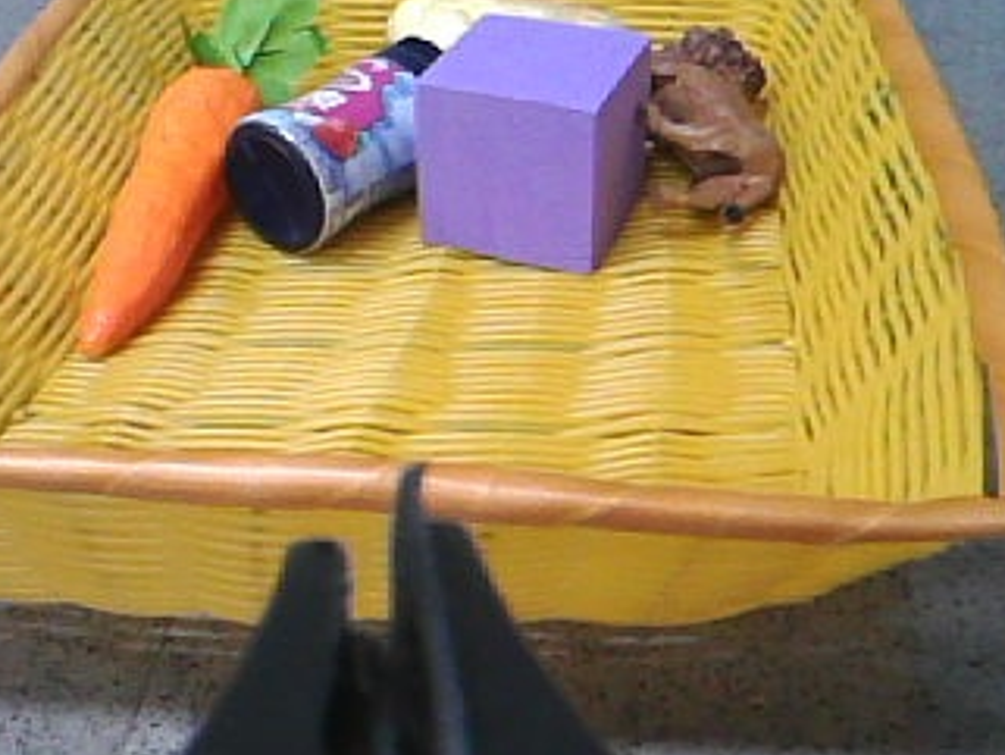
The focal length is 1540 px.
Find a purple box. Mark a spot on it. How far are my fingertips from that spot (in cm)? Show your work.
Where the fingertips would meet: pixel (392, 653), depth ≈ 11.7 cm
Purple box: pixel (527, 136), depth ≈ 47.2 cm
Forward = object depth − fingertip depth = 47.2 − 11.7 = 35.5 cm
Right of the fingertips ≈ 5.1 cm
Down from the fingertips ≈ -6.1 cm
Total distance = √(forward² + right² + down²) = √(35.5² + 5.1² + (-6.1)²) = 36.4 cm
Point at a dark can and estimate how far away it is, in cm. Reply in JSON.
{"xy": [324, 151], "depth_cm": 49.2}
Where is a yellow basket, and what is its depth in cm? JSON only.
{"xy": [396, 343], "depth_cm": 45.9}
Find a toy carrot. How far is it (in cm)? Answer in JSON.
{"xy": [167, 186], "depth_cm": 49.8}
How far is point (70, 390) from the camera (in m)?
0.447
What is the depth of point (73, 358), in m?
0.462
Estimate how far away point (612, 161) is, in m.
0.483
